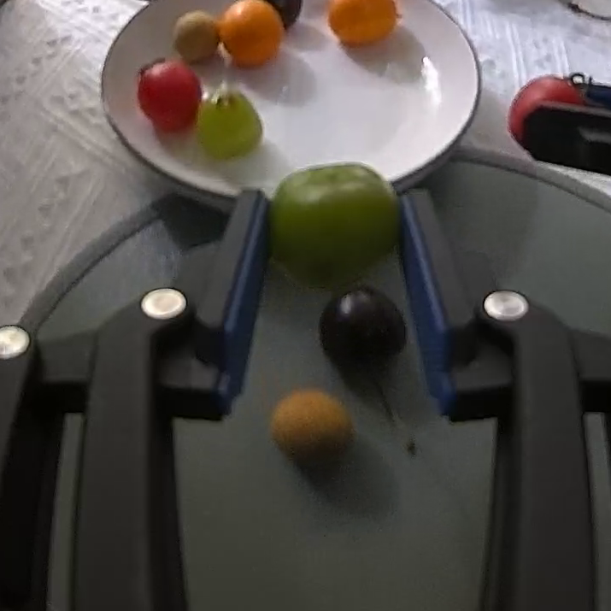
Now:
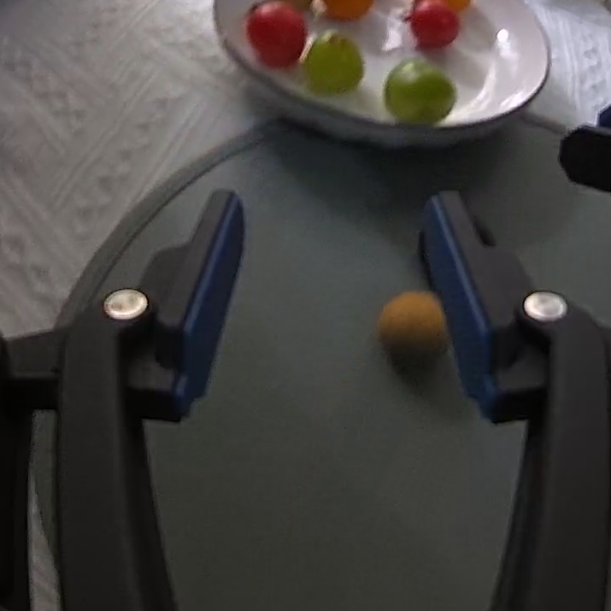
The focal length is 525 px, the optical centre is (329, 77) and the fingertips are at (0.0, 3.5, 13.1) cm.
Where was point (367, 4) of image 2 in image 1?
[274, 46]
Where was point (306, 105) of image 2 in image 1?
[191, 180]
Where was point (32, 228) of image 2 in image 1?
out of view
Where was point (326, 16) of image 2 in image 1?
[231, 65]
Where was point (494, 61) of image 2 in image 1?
[417, 95]
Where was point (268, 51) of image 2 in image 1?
[159, 118]
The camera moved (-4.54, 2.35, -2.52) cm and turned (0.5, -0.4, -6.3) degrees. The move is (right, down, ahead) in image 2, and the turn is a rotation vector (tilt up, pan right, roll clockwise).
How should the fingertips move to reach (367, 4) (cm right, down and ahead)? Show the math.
Match in image 1: (274, 46)
Lens distortion: small
With the camera's turn undone = (274, 46) rotated by (-0.5, 0.4, 6.3) degrees = (281, 45)
Disparity in x = 281 - 367 = -86 px
Pixels from centre = 281 - 329 = -48 px
Depth = (focal length * move right - pixels from centre * move ahead) / disparity = (525 * (-4.54) - (-48) * (-2.52)) / (-86) = (-2383.5 - 120.96) / (-86) = -2504.46 / (-86) = 29.1 cm
Right of the camera = (x - centre x) * depth / focal length = (367 - 329) * 29.1 / 525 = 2.1 cm
Down from the camera = (y - centre y) * depth / focal length = (4 - 77) * 29.1 / 525 = -4.0 cm
From the fingertips = (right, down, depth) - fingertips = (2.1, -4.0, 29.1) - (0.0, 3.5, 13.1) = (2.1, -7.5, 16.0) cm
Would closing now pinch that exact spot? no
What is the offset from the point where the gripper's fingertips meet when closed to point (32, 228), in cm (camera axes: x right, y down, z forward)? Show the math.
Match in image 1: out of view, so can't triangulate
Depth ≈ 17.7 cm
Right of the camera ≈ -11.7 cm
Down from the camera ≈ 6.0 cm
From the fingertips = (right, down, depth) - fingertips = (-11.7, 6.0, 17.7) - (0.0, 3.5, 13.1) = (-11.7, 2.5, 4.6) cm
Would closing now pinch that exact spot? no
